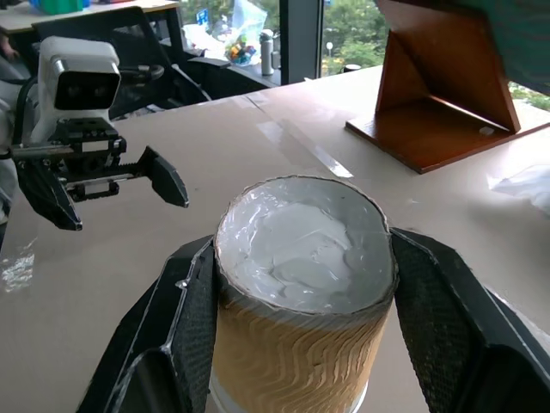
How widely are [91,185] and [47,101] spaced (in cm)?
6.9

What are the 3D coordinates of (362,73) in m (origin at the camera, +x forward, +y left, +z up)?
(0.716, -0.192, 0.283)

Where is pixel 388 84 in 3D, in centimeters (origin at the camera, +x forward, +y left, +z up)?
(52.4, -18.1, 19.0)

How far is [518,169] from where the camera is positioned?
1.357ft

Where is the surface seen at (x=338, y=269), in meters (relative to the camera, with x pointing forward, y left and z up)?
(0.092, -0.018, -0.017)

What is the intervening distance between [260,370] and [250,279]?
1.10 inches

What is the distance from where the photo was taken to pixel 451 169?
424mm

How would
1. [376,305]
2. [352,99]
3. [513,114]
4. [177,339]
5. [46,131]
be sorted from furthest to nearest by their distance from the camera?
[352,99], [513,114], [46,131], [376,305], [177,339]

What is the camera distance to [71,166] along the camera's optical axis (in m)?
0.254

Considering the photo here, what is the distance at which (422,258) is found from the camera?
3.19 inches

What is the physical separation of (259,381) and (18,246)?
37.9cm

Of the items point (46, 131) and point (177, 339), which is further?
point (46, 131)

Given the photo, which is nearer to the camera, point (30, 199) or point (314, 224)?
point (314, 224)

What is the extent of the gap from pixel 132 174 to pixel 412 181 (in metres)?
0.316

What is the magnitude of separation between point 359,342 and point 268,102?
574 mm

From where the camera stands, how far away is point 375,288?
3.42 inches

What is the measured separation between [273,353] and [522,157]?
482 mm

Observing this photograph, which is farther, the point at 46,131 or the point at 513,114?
the point at 513,114

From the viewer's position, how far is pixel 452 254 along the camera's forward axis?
7.7 cm

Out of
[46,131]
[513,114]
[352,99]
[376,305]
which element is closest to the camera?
[376,305]

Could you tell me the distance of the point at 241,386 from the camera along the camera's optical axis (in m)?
0.104

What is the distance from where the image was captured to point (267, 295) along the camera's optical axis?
8.4 centimetres

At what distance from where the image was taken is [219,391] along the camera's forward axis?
0.387 ft
